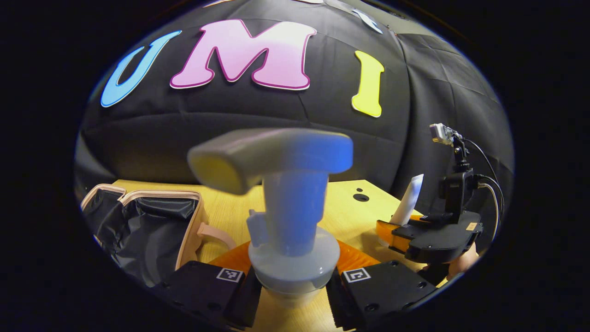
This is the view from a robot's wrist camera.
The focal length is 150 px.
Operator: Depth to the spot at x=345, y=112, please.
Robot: The camera is 397 mm from the spot at x=345, y=112.
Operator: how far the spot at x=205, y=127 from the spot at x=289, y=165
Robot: Around 340 mm.
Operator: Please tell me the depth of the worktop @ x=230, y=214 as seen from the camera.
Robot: That's 302 mm.
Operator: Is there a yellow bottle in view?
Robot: Nope
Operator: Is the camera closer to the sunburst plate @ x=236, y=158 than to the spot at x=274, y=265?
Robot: I can't find the sunburst plate in this picture.
